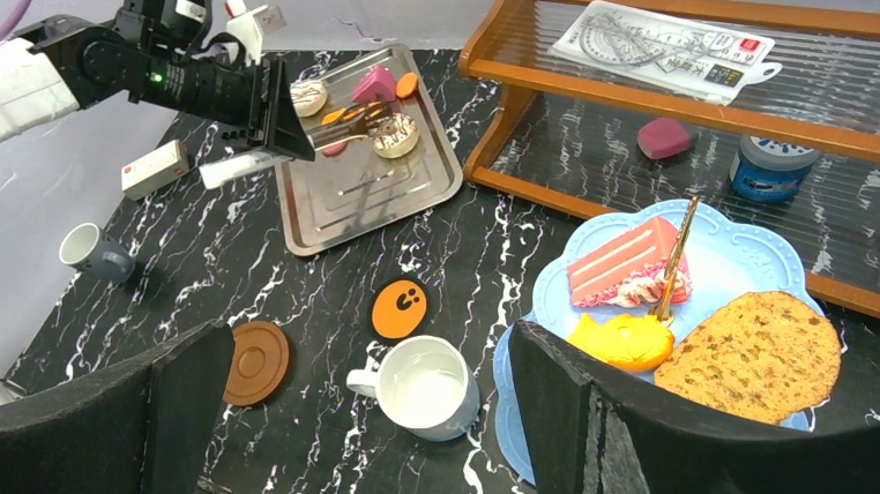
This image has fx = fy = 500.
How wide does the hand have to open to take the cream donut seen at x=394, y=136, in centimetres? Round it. Around 7 centimetres.
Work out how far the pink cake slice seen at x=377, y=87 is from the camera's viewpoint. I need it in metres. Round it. Around 0.76 metres.
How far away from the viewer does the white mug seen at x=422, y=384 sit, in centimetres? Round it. Around 51 centimetres.
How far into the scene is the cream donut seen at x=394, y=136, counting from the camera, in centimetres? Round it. Around 71 centimetres.
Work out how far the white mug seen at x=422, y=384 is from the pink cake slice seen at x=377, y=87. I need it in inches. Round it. Around 19 inches.
